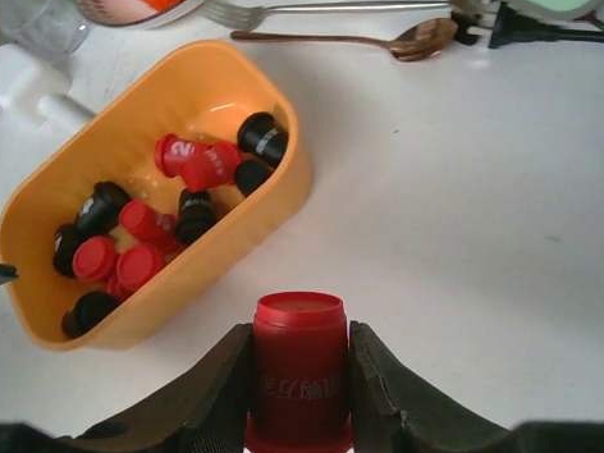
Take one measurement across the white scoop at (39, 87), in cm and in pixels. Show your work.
True size ~ 5.7 cm
Endpoints: (22, 114), (52, 67)
Size in pixels = sqrt((52 - 22)**2 + (114 - 67)**2) = 56 px
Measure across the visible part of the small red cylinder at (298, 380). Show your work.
True size ~ 2.4 cm
Endpoints: (255, 380), (346, 380)
Size in pixels = 346 - 255 = 91 px
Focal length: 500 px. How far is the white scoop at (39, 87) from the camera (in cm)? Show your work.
Distance from the camera = focal length * true size / size in pixels = 500 * 5.7 / 56 = 50.9 cm
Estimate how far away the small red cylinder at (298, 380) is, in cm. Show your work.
Distance from the camera = focal length * true size / size in pixels = 500 * 2.4 / 91 = 13.2 cm
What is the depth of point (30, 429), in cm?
3.9
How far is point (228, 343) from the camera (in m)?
0.13
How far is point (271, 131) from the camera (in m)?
0.38
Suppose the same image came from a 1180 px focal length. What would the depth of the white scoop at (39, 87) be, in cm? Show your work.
Distance from the camera = focal length * true size / size in pixels = 1180 * 5.7 / 56 = 120.1 cm
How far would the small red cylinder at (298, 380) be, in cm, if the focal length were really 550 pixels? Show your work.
Distance from the camera = focal length * true size / size in pixels = 550 * 2.4 / 91 = 14.5 cm
